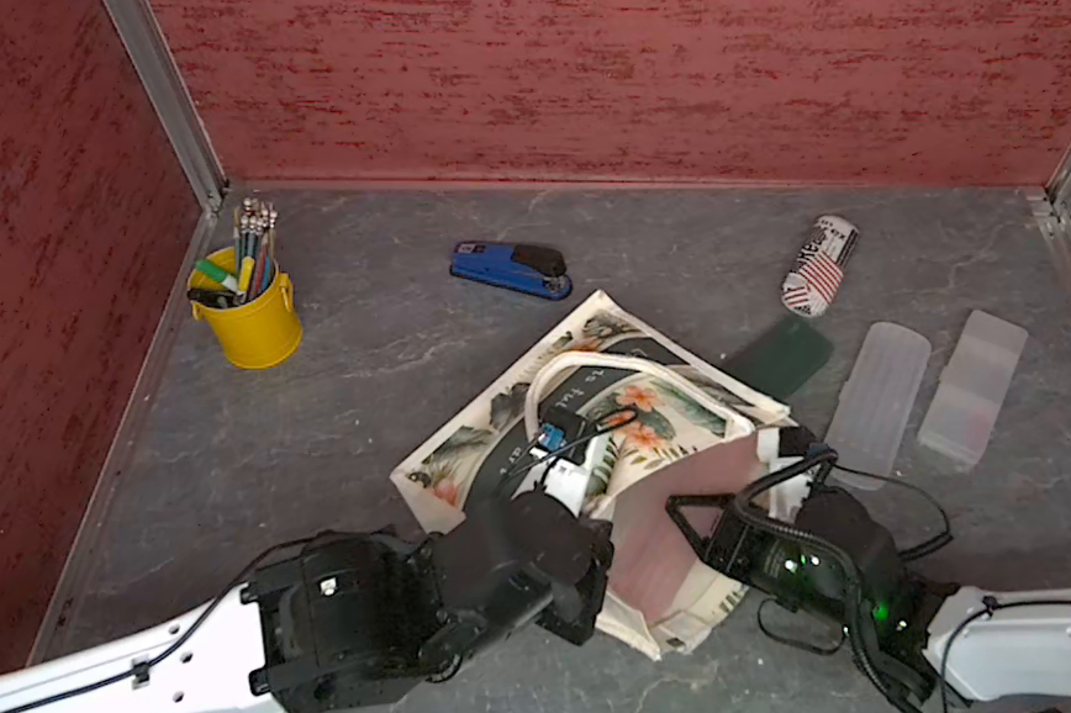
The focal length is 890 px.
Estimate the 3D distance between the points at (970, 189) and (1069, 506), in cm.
46.5
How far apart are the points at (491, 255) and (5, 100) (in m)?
0.520
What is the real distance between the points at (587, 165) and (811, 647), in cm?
70.3
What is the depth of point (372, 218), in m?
1.200
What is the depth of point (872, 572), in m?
0.654
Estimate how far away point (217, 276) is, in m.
0.998
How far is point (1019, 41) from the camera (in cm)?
108.6
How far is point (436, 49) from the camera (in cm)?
108.4
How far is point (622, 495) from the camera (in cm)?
68.0
